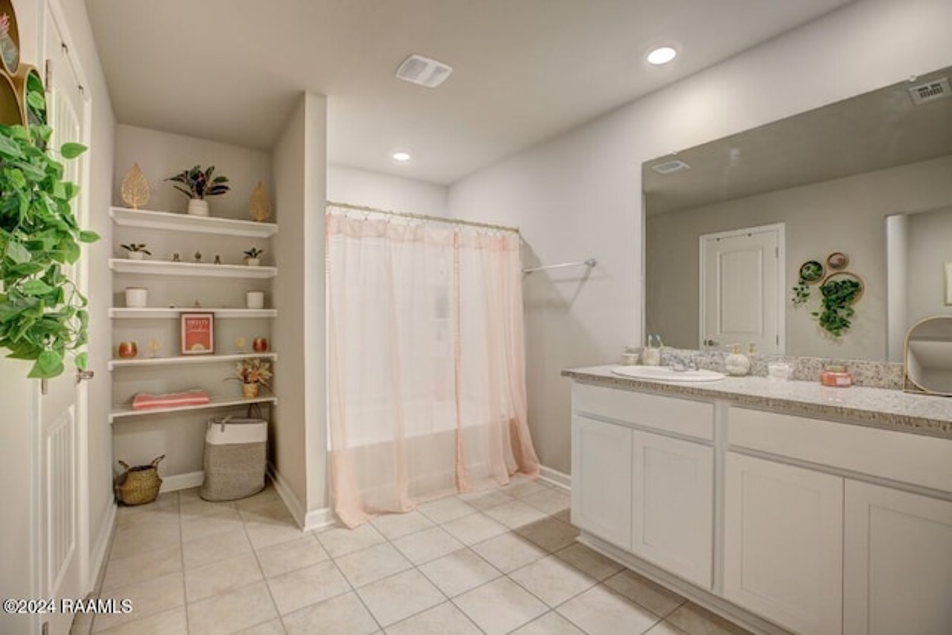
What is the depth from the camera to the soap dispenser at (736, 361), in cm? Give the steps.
Edge pixels: (737, 344), (737, 376)
Actual span across the line of sight ~ 16.0 cm
Span in pixels = 376 - 344 = 32 px
Focal length ~ 450 px
Distance from the camera = focal length * actual span / span in pixels = 450 * 16.0 / 32 = 225.0 cm
